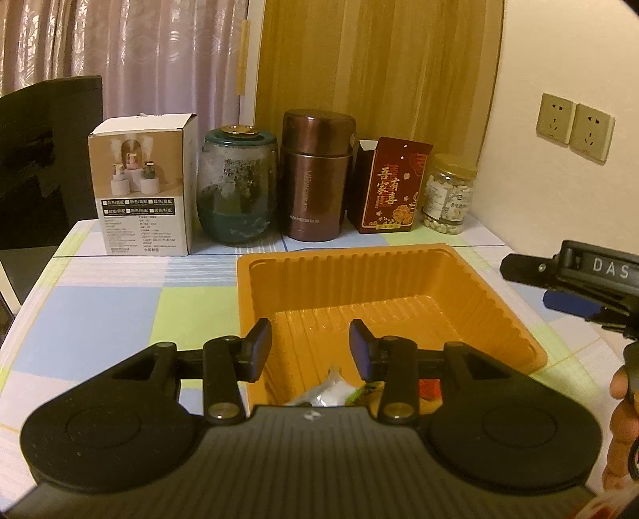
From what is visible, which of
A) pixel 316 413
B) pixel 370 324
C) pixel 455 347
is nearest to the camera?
pixel 316 413

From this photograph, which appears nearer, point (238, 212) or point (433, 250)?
point (433, 250)

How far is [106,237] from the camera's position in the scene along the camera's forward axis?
1.150ft

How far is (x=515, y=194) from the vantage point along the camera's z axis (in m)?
0.507

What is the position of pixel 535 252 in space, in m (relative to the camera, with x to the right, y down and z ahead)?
(0.442, 0.001, 0.466)

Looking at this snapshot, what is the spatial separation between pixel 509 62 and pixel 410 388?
708 millimetres

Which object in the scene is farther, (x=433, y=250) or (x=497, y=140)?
(x=497, y=140)

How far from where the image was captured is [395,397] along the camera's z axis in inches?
2.58

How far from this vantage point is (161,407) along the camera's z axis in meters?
0.056

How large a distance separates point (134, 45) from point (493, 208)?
1.422 meters

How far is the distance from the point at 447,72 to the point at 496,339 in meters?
0.494

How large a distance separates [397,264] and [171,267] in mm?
294

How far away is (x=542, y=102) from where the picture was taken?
1.274 feet

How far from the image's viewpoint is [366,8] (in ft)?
1.214

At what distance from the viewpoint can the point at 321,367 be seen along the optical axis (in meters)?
0.274

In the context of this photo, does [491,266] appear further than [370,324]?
Yes

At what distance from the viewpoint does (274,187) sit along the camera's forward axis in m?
0.424

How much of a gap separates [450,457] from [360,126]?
20.65 inches

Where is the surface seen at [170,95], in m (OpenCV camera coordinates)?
(-0.601, -0.670, 1.042)

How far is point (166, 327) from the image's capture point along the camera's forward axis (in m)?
0.285

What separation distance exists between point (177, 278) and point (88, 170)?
450 mm

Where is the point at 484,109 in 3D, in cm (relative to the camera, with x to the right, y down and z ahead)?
(38.2, -31.7, 52.3)

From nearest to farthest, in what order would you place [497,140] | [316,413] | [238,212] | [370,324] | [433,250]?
[316,413]
[370,324]
[433,250]
[238,212]
[497,140]
